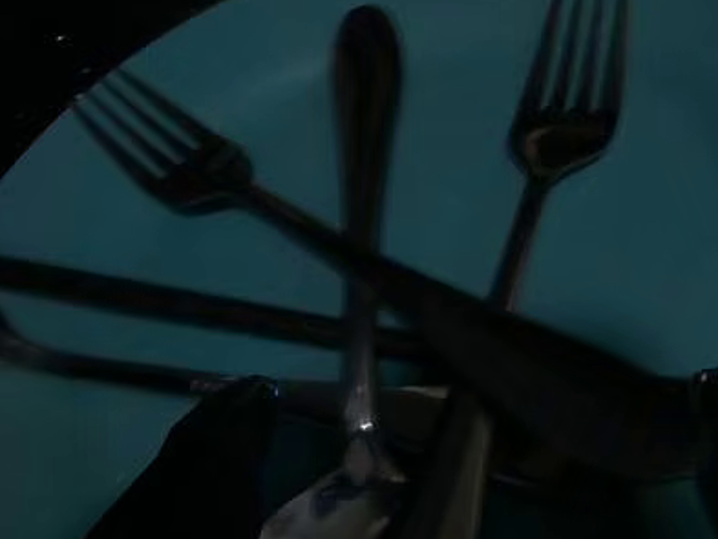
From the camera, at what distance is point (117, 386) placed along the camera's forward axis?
156mm

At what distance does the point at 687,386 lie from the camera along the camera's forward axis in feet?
0.337

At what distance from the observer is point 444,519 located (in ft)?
0.296

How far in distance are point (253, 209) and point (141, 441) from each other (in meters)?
0.061

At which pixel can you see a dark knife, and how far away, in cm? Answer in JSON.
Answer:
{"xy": [168, 300], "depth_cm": 16.5}

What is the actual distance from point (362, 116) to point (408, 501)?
4.13 inches

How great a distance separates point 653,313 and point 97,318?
0.117 meters

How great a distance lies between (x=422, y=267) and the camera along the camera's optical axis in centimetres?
15.3

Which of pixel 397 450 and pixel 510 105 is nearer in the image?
pixel 397 450

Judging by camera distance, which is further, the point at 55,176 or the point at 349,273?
the point at 55,176

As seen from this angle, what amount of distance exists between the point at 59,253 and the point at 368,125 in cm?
8.1

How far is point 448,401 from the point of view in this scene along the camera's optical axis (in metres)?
0.112

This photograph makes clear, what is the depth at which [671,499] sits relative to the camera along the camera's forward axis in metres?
0.100

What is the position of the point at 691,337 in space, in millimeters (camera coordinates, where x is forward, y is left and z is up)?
(126, -59, -12)

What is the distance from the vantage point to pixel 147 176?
19.8 cm

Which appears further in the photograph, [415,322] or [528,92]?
[528,92]

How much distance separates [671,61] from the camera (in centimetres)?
16.4

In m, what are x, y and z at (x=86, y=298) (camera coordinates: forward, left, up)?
(0.173, 0.061, -0.007)
